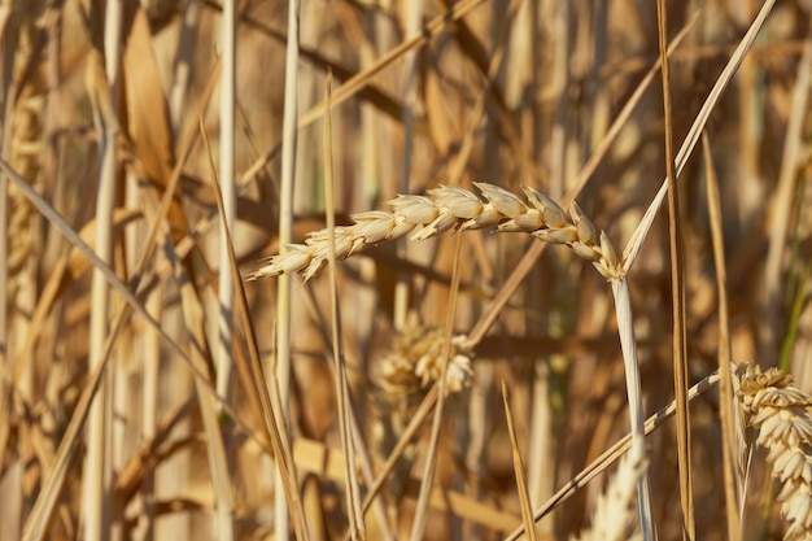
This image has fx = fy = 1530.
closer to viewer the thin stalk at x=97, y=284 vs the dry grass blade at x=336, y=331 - The dry grass blade.
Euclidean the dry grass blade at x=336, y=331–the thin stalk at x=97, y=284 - 127 mm.
